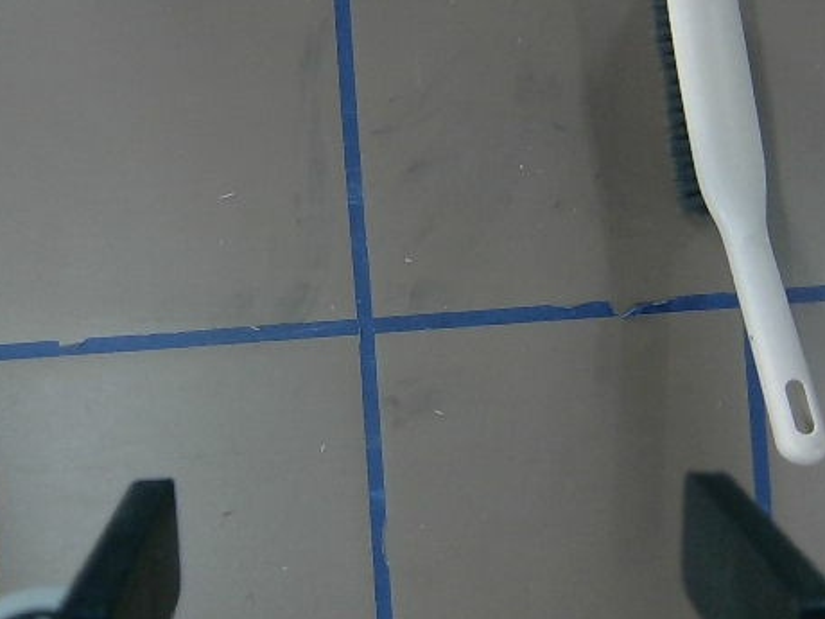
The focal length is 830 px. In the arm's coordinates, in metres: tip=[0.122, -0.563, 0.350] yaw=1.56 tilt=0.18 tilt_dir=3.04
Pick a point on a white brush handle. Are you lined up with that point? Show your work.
White brush handle: at (721, 117)
Going straight down, the gripper lands at: (382, 334)
Error right in the image ≈ 0.190 m
Error up in the image ≈ 0.120 m
Image right, in the arm's axes = (cos(yaw), sin(yaw)) = (cos(1.56), sin(1.56)) = (0.011, 1.000)
Image up, in the arm's axes = (-sin(yaw), cos(yaw)) = (-1.000, 0.011)
Move = error right × image right + error up × image up = 0.190 × (0.011, 1.000) + 0.120 × (-1.000, 0.011) = (-0.118, 0.191) m
Target = tip + move = (0.122, -0.563) + (-0.118, 0.191) = (0.004, -0.372) m
Length of the move = √((-0.118)² + 0.191²) = 0.225 m
Lined up (within 0.02 m)? 0.225 ≥ 0.02, so no
